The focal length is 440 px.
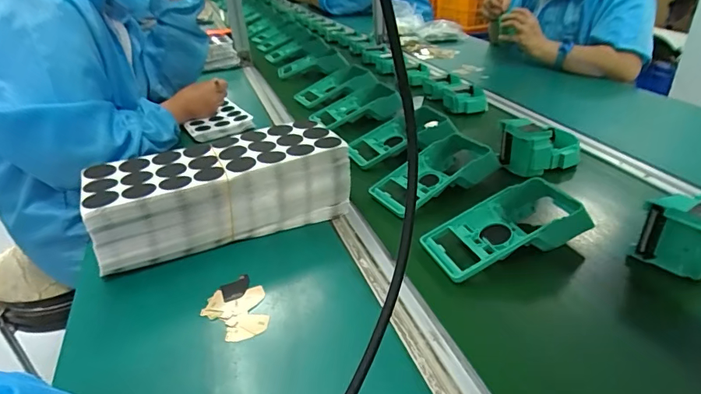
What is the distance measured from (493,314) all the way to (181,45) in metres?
0.793

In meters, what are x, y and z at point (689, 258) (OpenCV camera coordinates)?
(0.352, 0.063, 0.452)

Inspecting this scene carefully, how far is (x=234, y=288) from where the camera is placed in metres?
0.472

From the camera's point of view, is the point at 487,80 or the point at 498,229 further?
the point at 487,80

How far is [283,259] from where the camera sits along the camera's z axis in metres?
0.530

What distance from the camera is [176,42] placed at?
2.912 ft

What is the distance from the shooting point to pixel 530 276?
0.478 meters

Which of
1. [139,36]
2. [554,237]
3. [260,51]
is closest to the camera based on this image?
[554,237]

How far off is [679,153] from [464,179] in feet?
1.658

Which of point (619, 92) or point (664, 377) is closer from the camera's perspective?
point (664, 377)

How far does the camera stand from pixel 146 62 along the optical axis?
90.0 centimetres

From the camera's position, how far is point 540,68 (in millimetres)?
1101

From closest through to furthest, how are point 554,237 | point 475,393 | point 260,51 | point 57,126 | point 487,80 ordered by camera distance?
point 475,393, point 554,237, point 57,126, point 487,80, point 260,51

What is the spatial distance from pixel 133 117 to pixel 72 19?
167mm

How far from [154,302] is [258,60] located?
109.0 centimetres

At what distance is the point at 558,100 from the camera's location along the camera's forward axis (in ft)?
3.344

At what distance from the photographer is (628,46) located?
3.163 feet

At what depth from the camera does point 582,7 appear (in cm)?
104.7

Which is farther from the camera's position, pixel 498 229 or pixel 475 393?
pixel 498 229

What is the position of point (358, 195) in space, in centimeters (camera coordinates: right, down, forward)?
(1.2, -0.2, 65.1)

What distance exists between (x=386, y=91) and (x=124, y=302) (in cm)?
60.5

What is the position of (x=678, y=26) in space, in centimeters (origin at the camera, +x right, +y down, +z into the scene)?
(134.5, -69.7, 178.6)

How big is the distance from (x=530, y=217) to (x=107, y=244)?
497 millimetres
